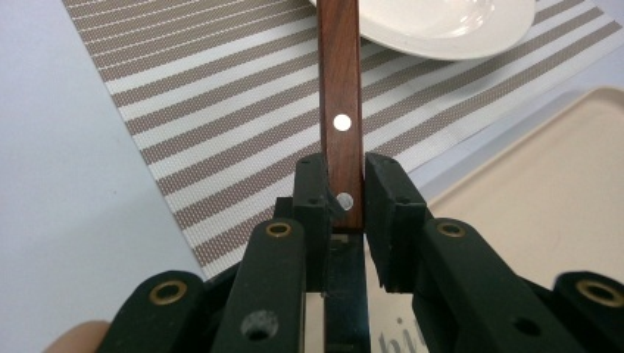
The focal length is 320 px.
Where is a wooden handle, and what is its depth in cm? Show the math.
Pixel: (336, 105)
Edges: (322, 116), (361, 115)
Span in pixels = √((361 − 322)² + (116 − 115)²) = 39 px
Actual span ≈ 1.3 cm
Distance = focal length × actual span ÷ span in pixels = 320 × 1.3 ÷ 39 = 10.7 cm
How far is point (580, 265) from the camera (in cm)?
19.6
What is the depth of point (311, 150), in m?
0.204
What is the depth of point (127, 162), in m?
0.182
